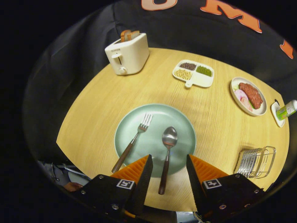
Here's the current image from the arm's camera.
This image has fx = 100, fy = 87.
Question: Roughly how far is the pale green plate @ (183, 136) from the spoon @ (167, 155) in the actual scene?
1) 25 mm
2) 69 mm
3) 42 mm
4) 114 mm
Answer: 2) 69 mm

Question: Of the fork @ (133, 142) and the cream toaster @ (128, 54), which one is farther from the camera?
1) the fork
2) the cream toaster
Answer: 2) the cream toaster

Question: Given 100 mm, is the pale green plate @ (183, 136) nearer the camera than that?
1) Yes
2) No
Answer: 2) No

